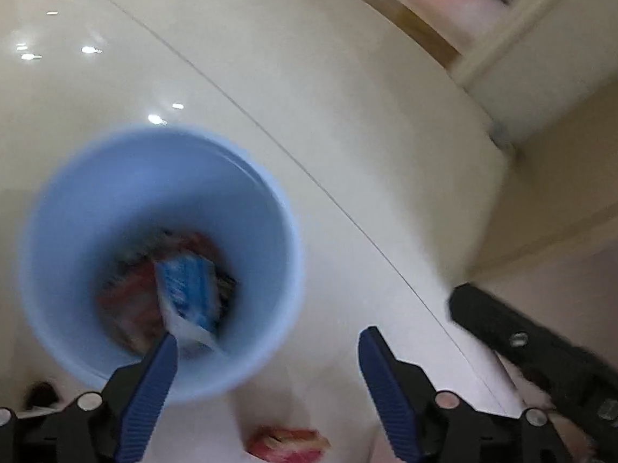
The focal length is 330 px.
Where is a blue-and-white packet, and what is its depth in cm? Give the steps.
Location: (190, 299)
Endpoints: (182, 252), (196, 344)
Size in pixels = sqrt((196 - 182)^2 + (344 - 252)^2) = 93 px
Physical size ≈ 11.6 cm
Depth = focal length * physical size / size in pixels = 330 * 11.6 / 93 = 41.2 cm
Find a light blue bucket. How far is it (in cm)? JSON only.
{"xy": [76, 234], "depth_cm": 30.1}
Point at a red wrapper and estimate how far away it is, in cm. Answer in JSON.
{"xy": [287, 445], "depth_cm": 42.1}
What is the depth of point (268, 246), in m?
0.34
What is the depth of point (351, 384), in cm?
52.9
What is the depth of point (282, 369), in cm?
50.8
